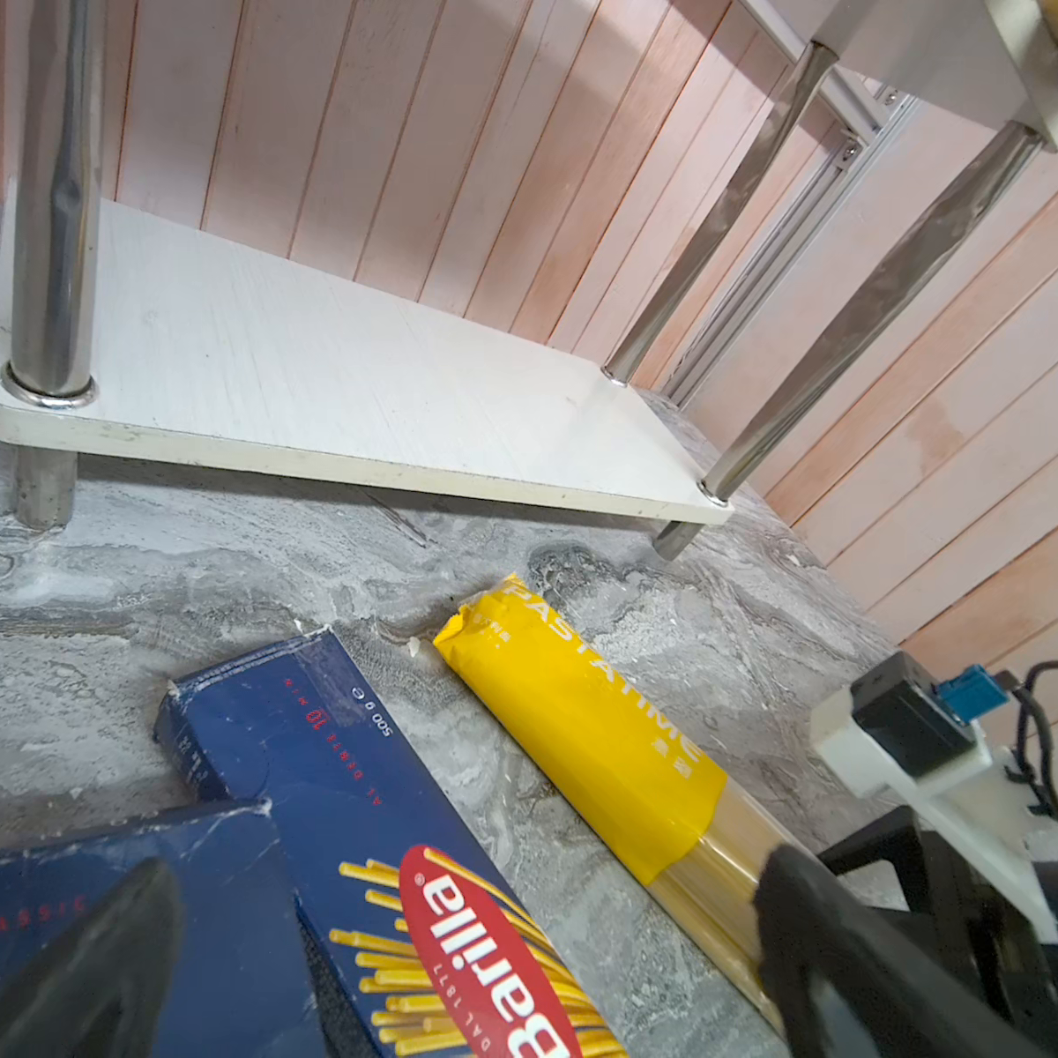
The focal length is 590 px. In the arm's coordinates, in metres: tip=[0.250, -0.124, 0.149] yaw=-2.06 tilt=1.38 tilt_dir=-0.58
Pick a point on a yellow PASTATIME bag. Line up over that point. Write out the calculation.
Yellow PASTATIME bag: pixel (639, 780)
Spot straight below the gripper: (324, 1030)
Offset right in the picture: about 0.140 m
Offset up in the picture: about 0.111 m
Picture right, in the arm's axes = (cos(yaw), sin(yaw)) = (cos(-2.06), sin(-2.06)) = (-0.470, -0.883)
Picture up, in the arm's axes = (-sin(yaw), cos(yaw)) = (0.883, -0.470)
Move = offset right * picture right + offset up * picture up = 0.140 * (-0.470, -0.883) + 0.111 * (0.883, -0.470) = (0.032, -0.176) m
Target = tip + move = (0.250, -0.124) + (0.032, -0.176) = (0.282, -0.300) m
Length of the move = sqrt(0.032^2 + (-0.176)^2) = 0.179 m
Lined up before the move (within 0.02 m)? 0.179 >= 0.02, so no
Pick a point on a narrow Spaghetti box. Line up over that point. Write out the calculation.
Narrow Spaghetti box: pixel (281, 729)
Spot straight below the gripper: (324, 1030)
Offset right in the picture: about -0.023 m
Offset up in the picture: about 0.086 m
Picture right, in the arm's axes = (cos(yaw), sin(yaw)) = (cos(-2.06), sin(-2.06)) = (-0.470, -0.883)
Picture up, in the arm's axes = (-sin(yaw), cos(yaw)) = (0.883, -0.470)
Move = offset right * picture right + offset up * picture up = -0.023 * (-0.470, -0.883) + 0.086 * (0.883, -0.470) = (0.087, -0.020) m
Target = tip + move = (0.250, -0.124) + (0.087, -0.020) = (0.337, -0.144) m
Length of the move = sqrt(0.087^2 + (-0.020)^2) = 0.089 m
Lined up before the move (within 0.02 m)? 0.089 >= 0.02, so no
